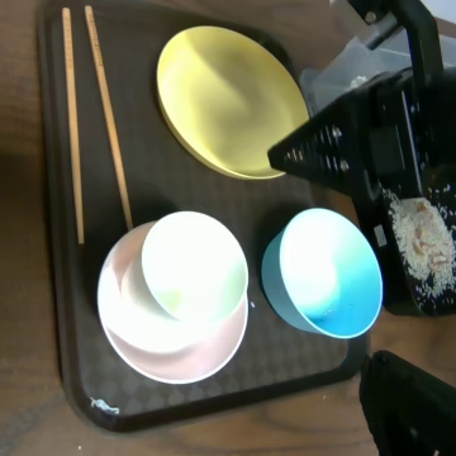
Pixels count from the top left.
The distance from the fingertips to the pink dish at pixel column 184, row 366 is 235mm.
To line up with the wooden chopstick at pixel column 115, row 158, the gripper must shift left.
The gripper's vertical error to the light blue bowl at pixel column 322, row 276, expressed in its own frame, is 153mm down.
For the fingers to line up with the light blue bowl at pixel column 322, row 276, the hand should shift 152mm right.
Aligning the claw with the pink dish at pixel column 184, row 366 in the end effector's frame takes 10mm right and 164mm down.
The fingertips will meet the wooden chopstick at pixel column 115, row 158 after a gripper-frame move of 50mm left, 33mm down and 287mm forward.
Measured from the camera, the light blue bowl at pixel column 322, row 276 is 415mm away.
